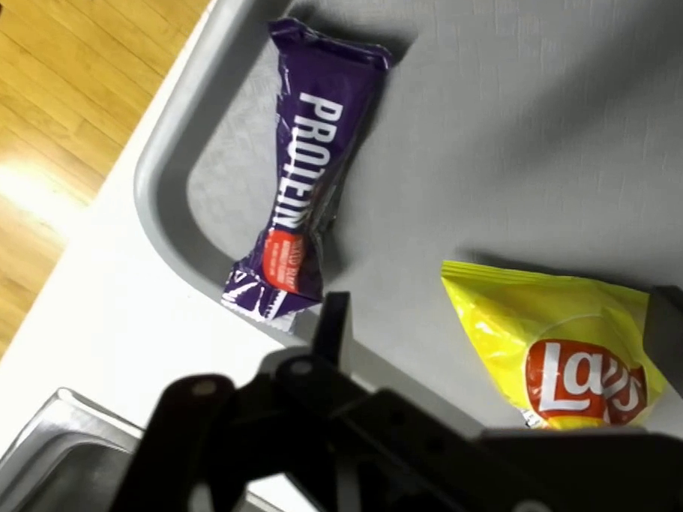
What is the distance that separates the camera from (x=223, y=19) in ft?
0.699

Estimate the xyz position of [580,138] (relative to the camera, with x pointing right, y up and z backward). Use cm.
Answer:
(9.9, 4.9, -21.7)

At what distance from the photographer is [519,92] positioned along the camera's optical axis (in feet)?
0.700

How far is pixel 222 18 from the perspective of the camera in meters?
0.213

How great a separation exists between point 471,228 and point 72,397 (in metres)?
0.338

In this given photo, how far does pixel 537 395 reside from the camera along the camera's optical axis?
0.212 meters

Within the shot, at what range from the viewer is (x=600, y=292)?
0.238m

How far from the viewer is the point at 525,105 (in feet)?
0.708

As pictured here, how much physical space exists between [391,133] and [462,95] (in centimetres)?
3.5

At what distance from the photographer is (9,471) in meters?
0.530

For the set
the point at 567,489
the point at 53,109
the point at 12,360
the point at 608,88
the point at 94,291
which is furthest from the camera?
the point at 53,109

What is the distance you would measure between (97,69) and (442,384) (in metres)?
1.242

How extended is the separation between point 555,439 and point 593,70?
0.535 ft

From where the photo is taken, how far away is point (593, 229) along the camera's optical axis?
0.785 feet

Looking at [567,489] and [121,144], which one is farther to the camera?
[121,144]

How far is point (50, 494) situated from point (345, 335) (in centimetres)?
70.2

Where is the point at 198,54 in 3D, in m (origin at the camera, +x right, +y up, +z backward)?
(-0.057, 0.081, -0.224)

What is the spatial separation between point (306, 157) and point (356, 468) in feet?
0.503

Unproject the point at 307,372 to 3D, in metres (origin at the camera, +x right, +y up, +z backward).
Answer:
(-0.007, -0.024, -0.112)

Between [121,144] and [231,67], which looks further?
[121,144]

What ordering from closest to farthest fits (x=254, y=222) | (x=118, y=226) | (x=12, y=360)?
(x=254, y=222) < (x=118, y=226) < (x=12, y=360)

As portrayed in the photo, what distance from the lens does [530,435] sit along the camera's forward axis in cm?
9.1

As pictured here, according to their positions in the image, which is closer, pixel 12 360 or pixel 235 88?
pixel 235 88
